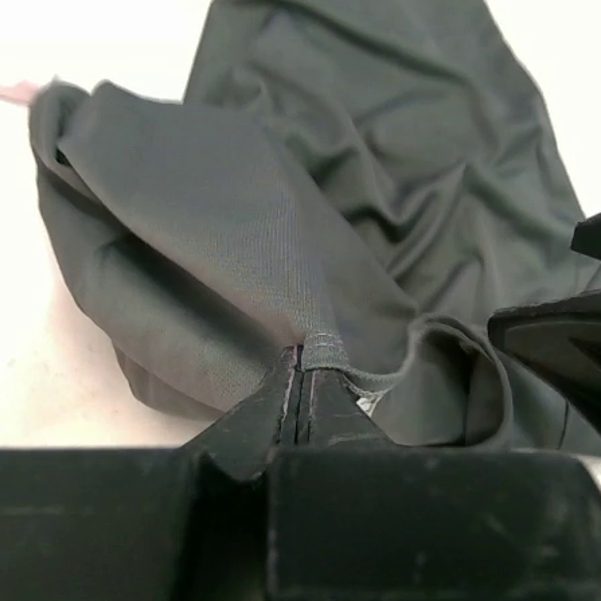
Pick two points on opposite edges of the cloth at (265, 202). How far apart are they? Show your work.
Physical span ≈ 32.5 cm
Endpoints: (40, 192), (581, 216)
Span in pixels = √((581 − 40)² + (216 − 192)²) = 542 px
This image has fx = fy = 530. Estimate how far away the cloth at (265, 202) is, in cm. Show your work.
Depth = focal length × physical span ÷ span in pixels = 530 × 32.5 ÷ 542 = 31.8 cm
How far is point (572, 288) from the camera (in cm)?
33.1
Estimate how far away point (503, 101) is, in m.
0.37
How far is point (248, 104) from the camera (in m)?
0.32
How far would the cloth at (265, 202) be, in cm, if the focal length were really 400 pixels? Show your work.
Depth = focal length × physical span ÷ span in pixels = 400 × 32.5 ÷ 542 = 24.0 cm
